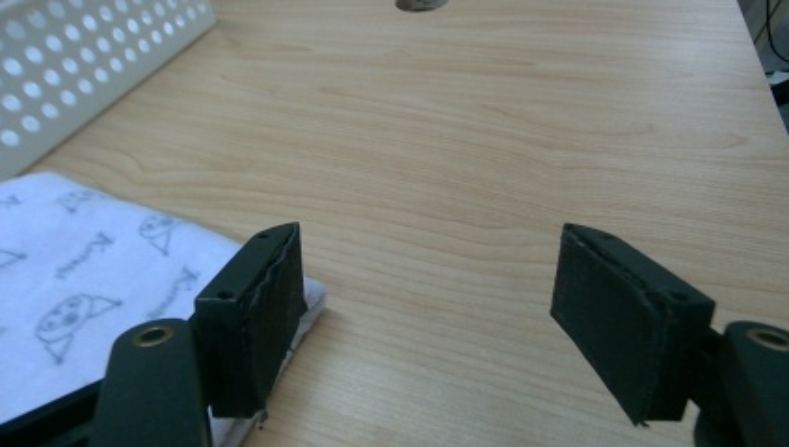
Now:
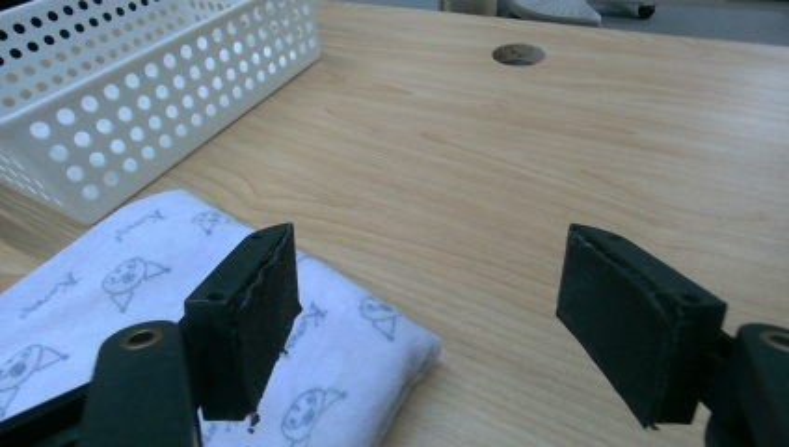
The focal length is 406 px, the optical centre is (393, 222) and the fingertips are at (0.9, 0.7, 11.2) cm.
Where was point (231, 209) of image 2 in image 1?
[114, 188]
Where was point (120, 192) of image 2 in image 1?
out of view
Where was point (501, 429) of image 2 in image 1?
[394, 367]
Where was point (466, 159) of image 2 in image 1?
[365, 108]
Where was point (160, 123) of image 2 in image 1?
[22, 105]
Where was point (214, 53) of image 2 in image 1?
[76, 19]
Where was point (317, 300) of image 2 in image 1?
[189, 263]
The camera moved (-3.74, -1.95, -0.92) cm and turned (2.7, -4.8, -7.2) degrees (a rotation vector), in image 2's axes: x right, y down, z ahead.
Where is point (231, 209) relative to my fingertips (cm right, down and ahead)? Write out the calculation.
Match in image 1: (114, 188)
Lens distortion: small
Without the rotation = (114, 188) rotated by (-2.7, 4.8, 7.2) degrees = (167, 178)
Disparity in x = 167 - 231 = -64 px
Pixels from centre = 167 - 393 = -226 px
Depth = (focal length * move right - pixels from centre * move ahead) / disparity = (406 * (-3.74) - (-226) * (-0.92)) / (-64) = (-1518.44 - 207.92) / (-64) = -1726.36 / (-64) = 27.0 cm
Right of the camera = (x - centre x) * depth / focal length = (231 - 393) * 27.0 / 406 = -10.8 cm
Down from the camera = (y - centre y) * depth / focal length = (209 - 222) * 27.0 / 406 = -0.9 cm
Offset = (right, down, depth) - fingertips = (-10.8, -0.9, 27.0) - (0.9, 0.7, 11.2) = (-11.7, -1.6, 15.8) cm
Would closing now pinch that exact spot? no
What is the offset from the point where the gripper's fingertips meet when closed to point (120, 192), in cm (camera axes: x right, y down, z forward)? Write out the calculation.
Match in image 1: out of view, so can't triangulate
Depth by eye: about 27.3 cm
Right of the camera: about -18.6 cm
Down from the camera: about -2.1 cm
Offset = (right, down, depth) - fingertips = (-18.6, -2.1, 27.3) - (0.9, 0.7, 11.2) = (-19.5, -2.8, 16.1) cm
Would closing now pinch that exact spot? no
